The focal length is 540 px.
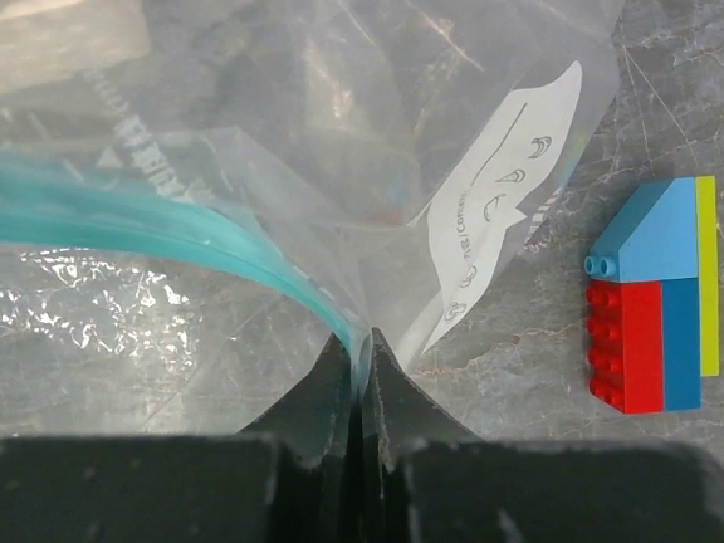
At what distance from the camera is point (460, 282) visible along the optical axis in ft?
0.910

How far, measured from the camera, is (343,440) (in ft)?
0.258

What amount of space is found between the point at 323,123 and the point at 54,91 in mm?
131

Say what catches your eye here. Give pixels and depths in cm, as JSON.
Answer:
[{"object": "zip-top bag", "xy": [211, 125], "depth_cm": 27.1}]

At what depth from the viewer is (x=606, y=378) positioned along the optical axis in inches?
10.65

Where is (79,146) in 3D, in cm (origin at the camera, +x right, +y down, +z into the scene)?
(-13.9, -6.2, 26.7)

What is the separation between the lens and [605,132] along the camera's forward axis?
28.1 cm

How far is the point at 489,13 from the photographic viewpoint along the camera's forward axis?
275 millimetres

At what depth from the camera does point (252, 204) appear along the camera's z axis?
27.6 cm

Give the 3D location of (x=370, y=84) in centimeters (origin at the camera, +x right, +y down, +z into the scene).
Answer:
(0.4, -9.3, 27.3)

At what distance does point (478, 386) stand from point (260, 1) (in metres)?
0.223

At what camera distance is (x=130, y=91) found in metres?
0.266

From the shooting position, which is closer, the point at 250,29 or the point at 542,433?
the point at 250,29

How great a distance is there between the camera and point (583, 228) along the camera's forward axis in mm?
284

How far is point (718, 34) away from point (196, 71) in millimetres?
268

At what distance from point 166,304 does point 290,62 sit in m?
0.137

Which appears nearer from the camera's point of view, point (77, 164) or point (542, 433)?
point (77, 164)
